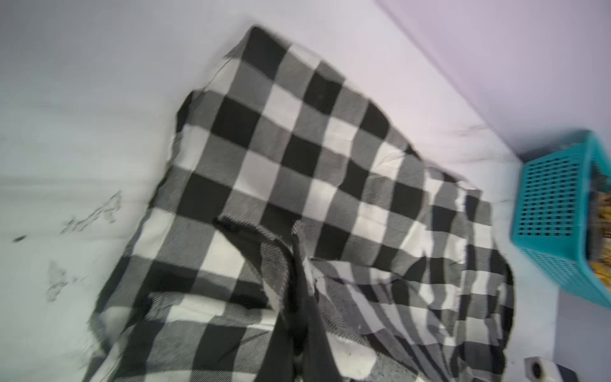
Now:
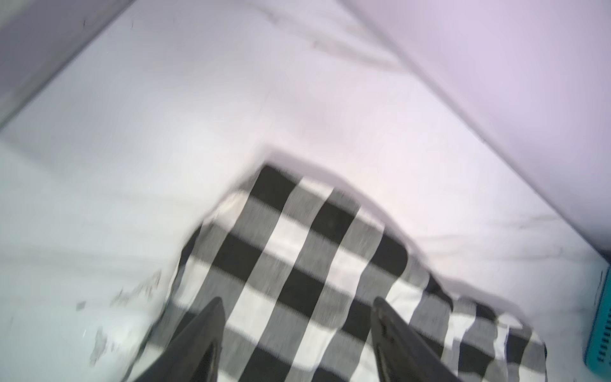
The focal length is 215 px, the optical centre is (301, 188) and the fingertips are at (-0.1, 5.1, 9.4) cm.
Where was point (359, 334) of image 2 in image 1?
[355, 193]
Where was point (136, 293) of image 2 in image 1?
[94, 217]
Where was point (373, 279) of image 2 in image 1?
[363, 141]
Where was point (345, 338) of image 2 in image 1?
[344, 194]
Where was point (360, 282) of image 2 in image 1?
[353, 145]
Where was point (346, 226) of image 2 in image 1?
[334, 96]
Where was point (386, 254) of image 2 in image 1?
[372, 120]
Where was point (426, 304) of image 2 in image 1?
[407, 162]
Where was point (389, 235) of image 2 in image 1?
[373, 104]
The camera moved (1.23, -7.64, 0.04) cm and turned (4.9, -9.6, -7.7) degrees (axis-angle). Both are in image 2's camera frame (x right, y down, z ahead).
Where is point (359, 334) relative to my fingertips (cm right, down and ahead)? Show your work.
In image 1: (355, 193)
Lens distortion: small, but non-square pixels can throw off triangulation
Depth ≈ 24.6 cm
Right of the camera ≈ 6.7 cm
Down from the camera ≈ 15.7 cm
From the fingertips = (right, down, depth) - fingertips = (6.7, 15.7, 24.6) - (-0.1, 5.1, 9.4) = (6.8, 10.6, 15.2) cm
Is that point where the fingertips would close? no
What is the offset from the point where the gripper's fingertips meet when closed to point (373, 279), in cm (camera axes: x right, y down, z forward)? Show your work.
In image 1: (363, 141)
Lens distortion: small, but non-square pixels can throw off triangulation
Depth ≈ 25.6 cm
Right of the camera ≈ 8.6 cm
Down from the camera ≈ 10.1 cm
From the fingertips = (right, down, depth) - fingertips = (8.6, 10.1, 25.6) - (-0.1, 5.1, 9.4) = (8.7, 5.0, 16.2) cm
Is that point where the fingertips would close? no
